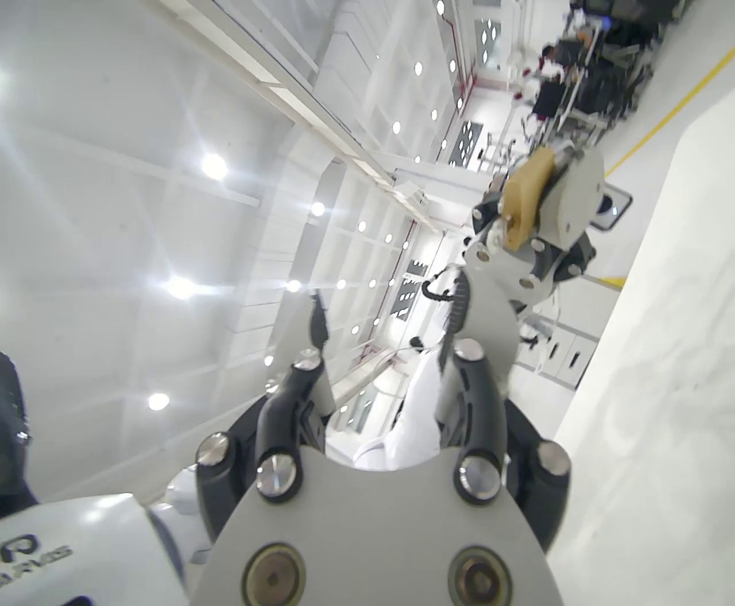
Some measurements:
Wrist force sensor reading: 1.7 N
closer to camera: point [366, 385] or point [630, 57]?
Should be point [630, 57].

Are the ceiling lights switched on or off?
The ceiling lights are switched on.

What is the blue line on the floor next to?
The floor line is yellow, not blue; it runs near the white surface.

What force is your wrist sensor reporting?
1.7 N

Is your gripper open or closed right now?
Your gripper is open, with a gap between its fingers.

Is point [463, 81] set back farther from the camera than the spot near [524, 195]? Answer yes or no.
yes

